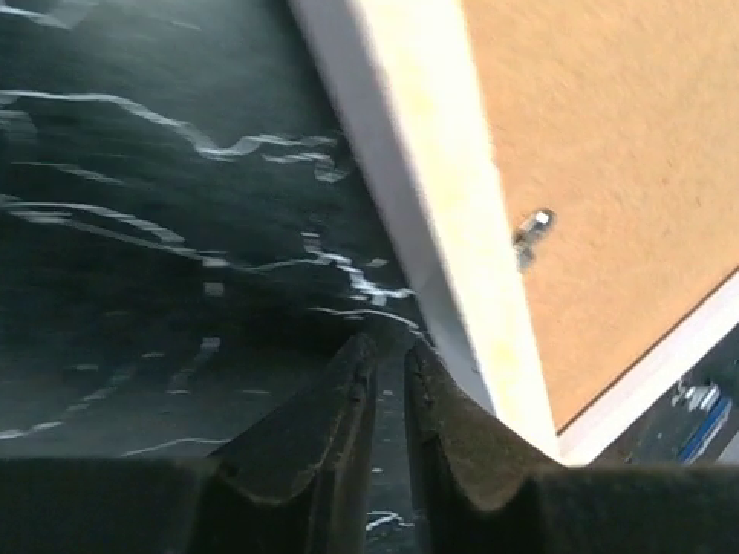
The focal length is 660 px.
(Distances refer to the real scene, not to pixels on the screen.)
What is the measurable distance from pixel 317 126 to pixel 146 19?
0.109 feet

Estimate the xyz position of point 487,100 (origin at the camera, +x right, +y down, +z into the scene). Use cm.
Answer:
(2.2, -3.3, 12.3)

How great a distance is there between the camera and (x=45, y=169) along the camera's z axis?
0.093m

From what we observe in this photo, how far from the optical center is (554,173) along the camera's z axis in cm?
14.4

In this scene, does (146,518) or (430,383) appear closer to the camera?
(146,518)

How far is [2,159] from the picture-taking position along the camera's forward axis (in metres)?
0.090

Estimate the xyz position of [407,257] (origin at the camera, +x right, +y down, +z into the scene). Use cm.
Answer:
(0.8, -0.4, 13.7)

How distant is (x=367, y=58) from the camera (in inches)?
3.70

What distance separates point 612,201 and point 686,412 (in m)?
0.195

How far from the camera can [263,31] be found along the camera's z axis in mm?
100

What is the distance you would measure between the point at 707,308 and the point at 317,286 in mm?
153

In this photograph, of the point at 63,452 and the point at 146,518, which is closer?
the point at 146,518

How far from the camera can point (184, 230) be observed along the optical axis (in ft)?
0.363

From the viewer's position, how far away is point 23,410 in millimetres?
111

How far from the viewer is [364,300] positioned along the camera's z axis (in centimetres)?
14.3

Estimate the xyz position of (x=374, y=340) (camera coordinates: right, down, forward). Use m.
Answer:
(0.001, 0.014, 0.151)

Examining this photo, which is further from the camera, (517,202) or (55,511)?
(517,202)

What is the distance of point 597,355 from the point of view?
0.648 ft

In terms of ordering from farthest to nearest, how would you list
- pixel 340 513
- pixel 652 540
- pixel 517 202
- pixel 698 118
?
1. pixel 698 118
2. pixel 517 202
3. pixel 340 513
4. pixel 652 540

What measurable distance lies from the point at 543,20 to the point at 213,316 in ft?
0.269

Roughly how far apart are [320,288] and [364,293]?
0.012 m

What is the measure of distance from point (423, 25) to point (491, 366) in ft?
0.264

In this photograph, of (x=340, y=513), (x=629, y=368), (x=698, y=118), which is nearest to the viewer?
(x=340, y=513)
